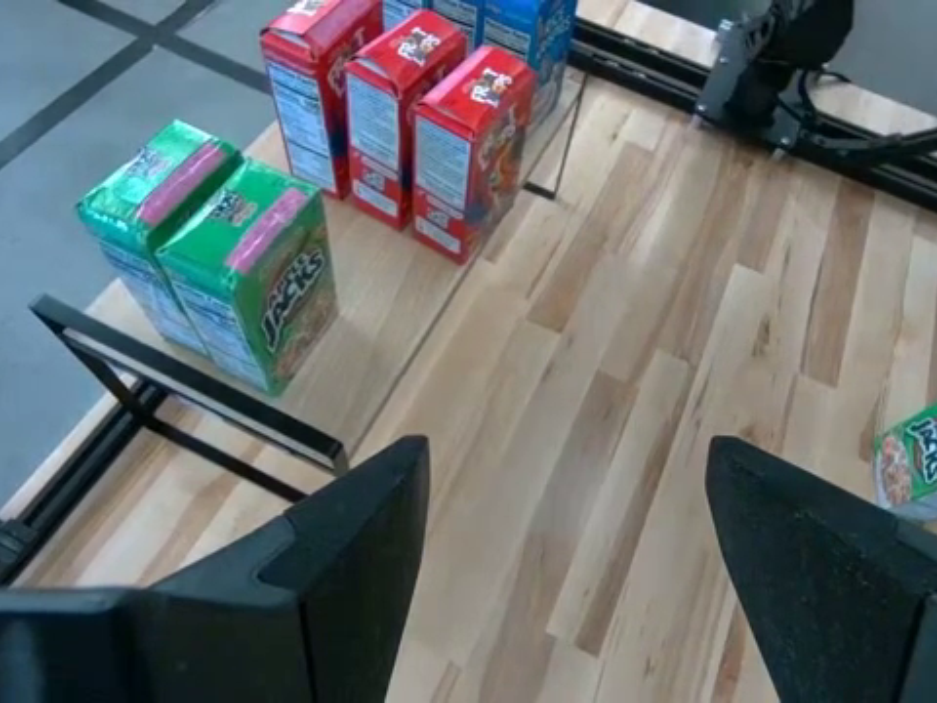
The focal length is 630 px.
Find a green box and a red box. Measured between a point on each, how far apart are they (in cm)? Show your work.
Green box: pixel (248, 262), depth: about 29.0 cm
Red box: pixel (412, 55), depth: about 36.3 cm
Gap in the image plane: about 14.5 cm
Depth gap = 36.3 - 29.0 = 7.3 cm
Straight-line distance = sqrt(gap in the image plane^2 + depth gap^2) = sqrt(14.5^2 + 7.3^2) = 16.2 cm
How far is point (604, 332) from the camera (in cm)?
61.5
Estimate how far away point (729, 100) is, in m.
0.76
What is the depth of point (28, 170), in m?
1.64
